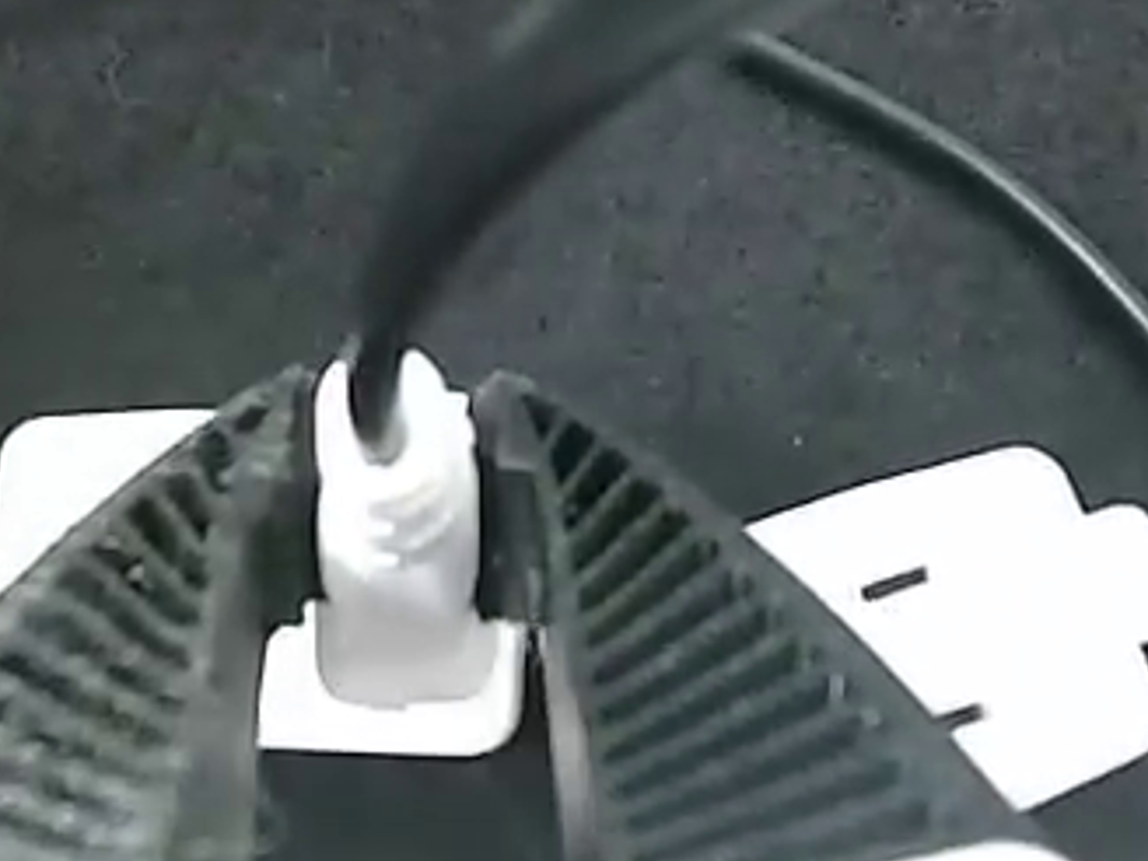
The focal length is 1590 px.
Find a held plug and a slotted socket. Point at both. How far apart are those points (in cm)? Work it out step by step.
Held plug: pixel (365, 533), depth ~ 11.9 cm
Slotted socket: pixel (974, 617), depth ~ 13.7 cm
Difference across the image ~ 5.2 cm
Depth difference = 13.7 - 11.9 = 1.8 cm
Total distance = sqrt(difference across the image**2 + depth difference**2) = sqrt(5.2**2 + 1.8**2) = 5.5 cm
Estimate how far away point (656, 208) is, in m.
0.167
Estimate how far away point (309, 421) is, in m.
0.128
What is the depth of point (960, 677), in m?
0.136
